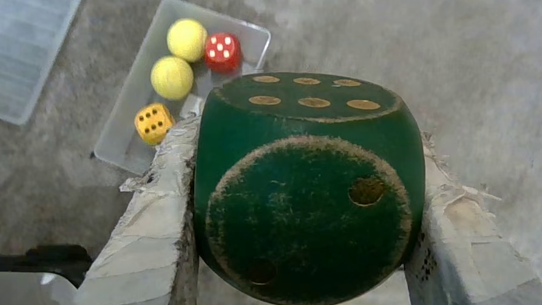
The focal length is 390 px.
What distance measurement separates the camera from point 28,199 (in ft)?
2.082

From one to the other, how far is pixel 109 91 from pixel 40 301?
38.9 centimetres

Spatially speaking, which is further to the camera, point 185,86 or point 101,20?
point 101,20

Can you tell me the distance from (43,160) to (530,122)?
0.795m

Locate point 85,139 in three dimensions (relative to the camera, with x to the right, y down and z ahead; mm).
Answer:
(-312, -22, 647)

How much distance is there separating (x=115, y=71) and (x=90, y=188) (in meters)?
0.202

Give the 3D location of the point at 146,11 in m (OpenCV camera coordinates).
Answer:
(-0.219, -0.247, 0.678)

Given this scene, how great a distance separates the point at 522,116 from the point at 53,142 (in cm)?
76.7

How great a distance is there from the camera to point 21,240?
62.5 centimetres

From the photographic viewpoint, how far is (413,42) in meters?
0.650

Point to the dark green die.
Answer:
[307, 189]

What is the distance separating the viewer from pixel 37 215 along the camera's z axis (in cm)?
63.0

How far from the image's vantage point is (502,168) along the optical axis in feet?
2.012

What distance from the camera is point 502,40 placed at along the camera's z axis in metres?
0.645

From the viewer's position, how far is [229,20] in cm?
58.6

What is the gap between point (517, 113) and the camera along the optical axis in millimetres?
626
